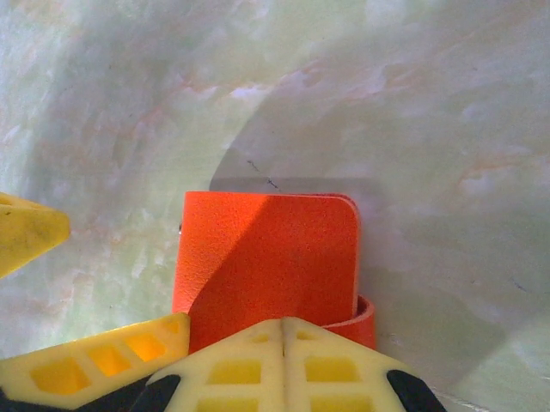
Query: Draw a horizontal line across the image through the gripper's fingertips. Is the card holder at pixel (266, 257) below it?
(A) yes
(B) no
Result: (B) no
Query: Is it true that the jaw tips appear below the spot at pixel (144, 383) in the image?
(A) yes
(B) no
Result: (B) no
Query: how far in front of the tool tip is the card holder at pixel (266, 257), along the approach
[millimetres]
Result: 19 mm.
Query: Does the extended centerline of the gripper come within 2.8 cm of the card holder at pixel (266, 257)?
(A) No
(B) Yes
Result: (B) Yes
